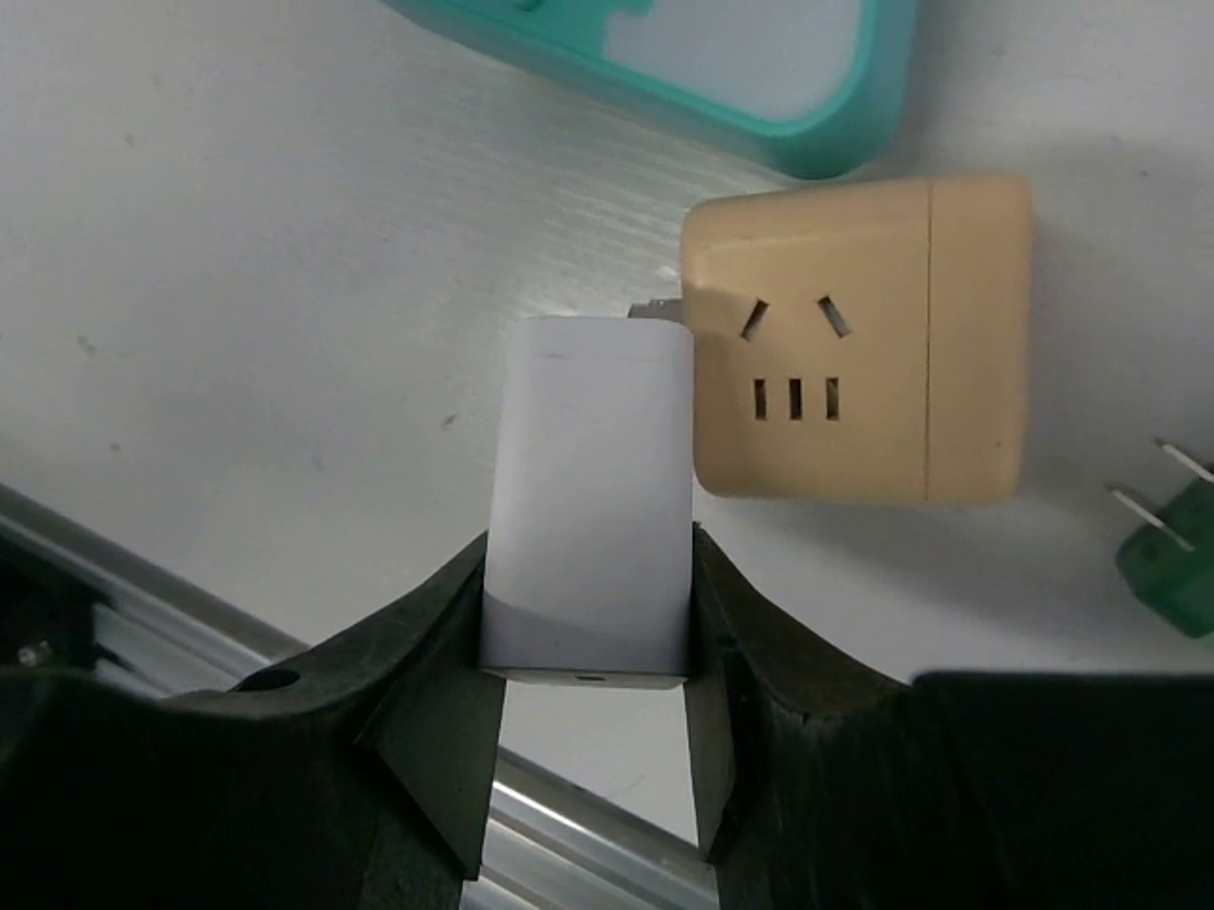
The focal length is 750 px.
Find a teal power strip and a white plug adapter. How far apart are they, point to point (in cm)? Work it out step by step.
Teal power strip: pixel (790, 84), depth ≈ 12.6 cm
White plug adapter: pixel (588, 560), depth ≈ 11.2 cm
Gap across the image ≈ 8.6 cm
Depth gap = 12.6 − 11.2 = 1.4 cm
Straight-line distance = √(gap across the image² + depth gap²) = √(8.6² + 1.4²) = 8.7 cm
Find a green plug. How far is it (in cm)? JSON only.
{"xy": [1165, 560], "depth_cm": 15.1}
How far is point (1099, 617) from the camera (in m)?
0.176
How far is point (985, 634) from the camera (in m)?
0.187
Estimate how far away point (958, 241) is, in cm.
11.8
